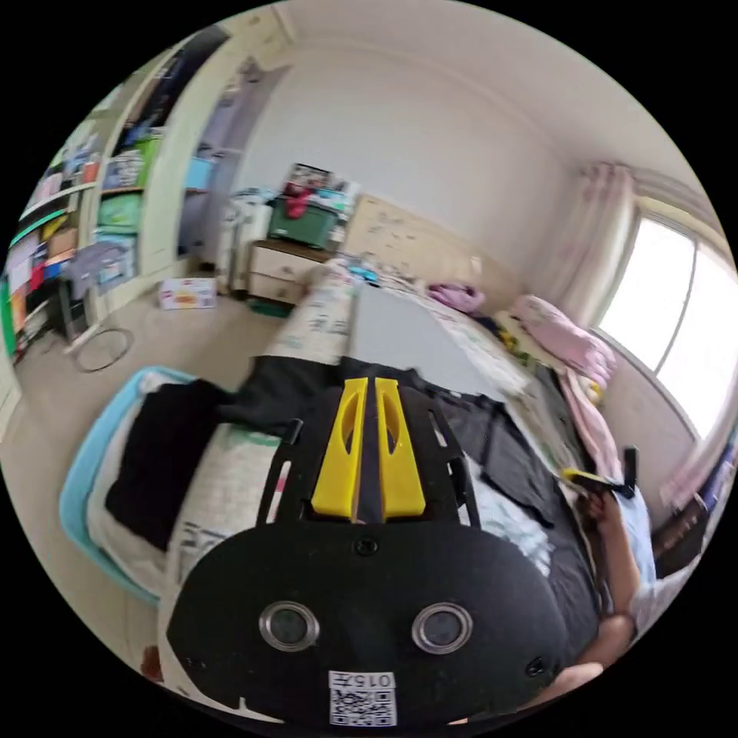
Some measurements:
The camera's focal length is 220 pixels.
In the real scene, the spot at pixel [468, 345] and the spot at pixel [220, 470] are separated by 1050 mm, point to point.
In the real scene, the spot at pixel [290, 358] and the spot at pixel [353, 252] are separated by 1585 mm, point to point.
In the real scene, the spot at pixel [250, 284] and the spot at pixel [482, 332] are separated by 1733 mm, point to point.
